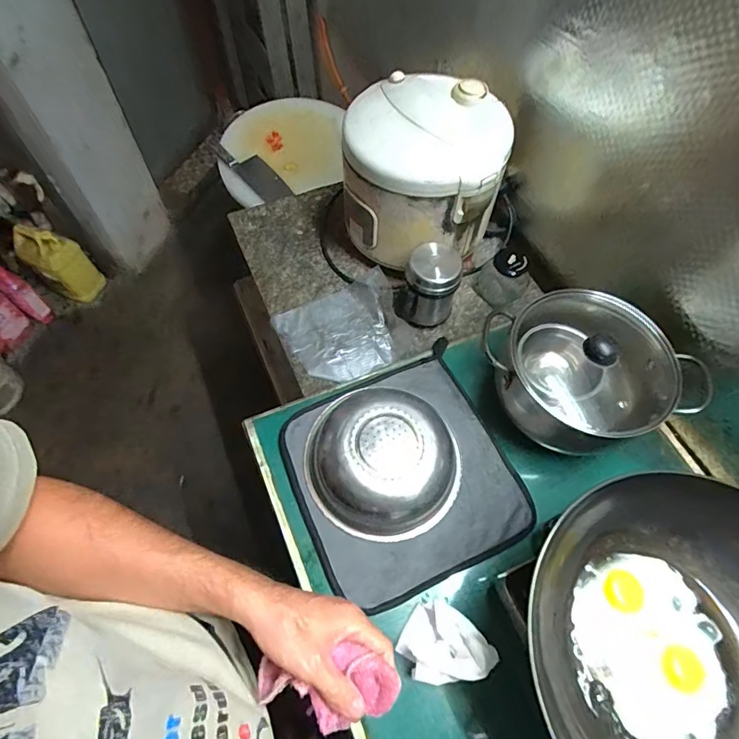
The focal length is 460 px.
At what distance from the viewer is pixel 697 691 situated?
0.477 meters

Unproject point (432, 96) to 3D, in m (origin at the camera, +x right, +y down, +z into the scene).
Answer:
(0.097, -0.424, 0.710)

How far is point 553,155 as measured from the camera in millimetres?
762

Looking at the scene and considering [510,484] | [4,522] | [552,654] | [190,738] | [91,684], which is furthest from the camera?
[510,484]

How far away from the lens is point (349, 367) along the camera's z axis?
0.753 m

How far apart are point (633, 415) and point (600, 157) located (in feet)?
1.260

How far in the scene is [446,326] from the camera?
802mm

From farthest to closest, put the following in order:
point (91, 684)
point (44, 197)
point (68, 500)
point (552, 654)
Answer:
point (44, 197) > point (552, 654) > point (68, 500) > point (91, 684)

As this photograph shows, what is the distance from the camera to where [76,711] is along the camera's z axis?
0.211 meters

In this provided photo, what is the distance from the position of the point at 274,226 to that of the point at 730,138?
2.328 ft

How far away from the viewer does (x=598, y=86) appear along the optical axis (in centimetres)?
61.4

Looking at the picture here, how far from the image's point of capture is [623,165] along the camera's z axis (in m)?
0.655

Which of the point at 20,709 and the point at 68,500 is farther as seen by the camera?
the point at 68,500

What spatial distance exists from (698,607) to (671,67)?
61.7 centimetres

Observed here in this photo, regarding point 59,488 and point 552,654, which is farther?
point 552,654

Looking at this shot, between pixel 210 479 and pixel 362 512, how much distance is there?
1.044 meters

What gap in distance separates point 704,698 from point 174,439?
5.022 feet

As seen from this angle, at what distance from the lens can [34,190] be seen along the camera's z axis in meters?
1.479

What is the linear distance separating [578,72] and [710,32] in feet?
0.587

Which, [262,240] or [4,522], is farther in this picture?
[262,240]

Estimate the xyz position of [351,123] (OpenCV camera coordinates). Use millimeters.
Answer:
(-27, -378, 703)

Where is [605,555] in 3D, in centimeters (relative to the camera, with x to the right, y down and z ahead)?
(28.2, 22.1, 54.6)

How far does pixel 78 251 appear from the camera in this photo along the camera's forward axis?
64.52 inches
